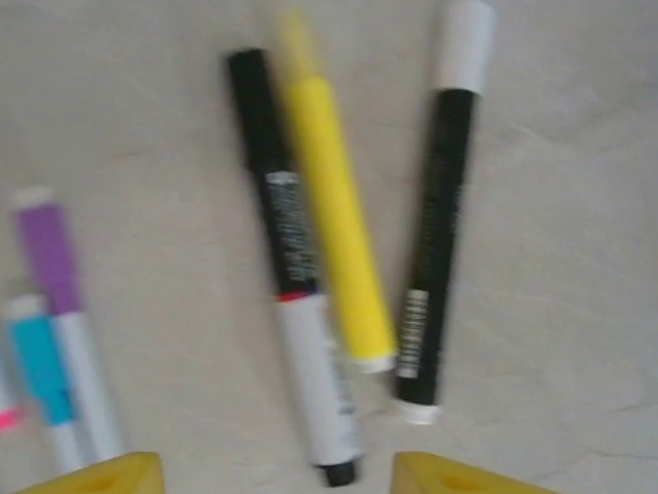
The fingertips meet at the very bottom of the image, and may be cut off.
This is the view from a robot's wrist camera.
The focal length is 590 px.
[request] Say whether I should move up or down, in my camera's view, to point at the black marker @ (470, 17). Tell me briefly.
[reply] Up, as the camera sees it.
[request] In the approach direction, what's the distance between the fingertips and the yellow highlighter @ (352, 281)? Tell me briefly.
[reply] Close to 10.3 cm.
[request] Tell me the distance between the camera and the purple cap. Tell me briefly.
[reply] The purple cap sits about 18.3 cm away.
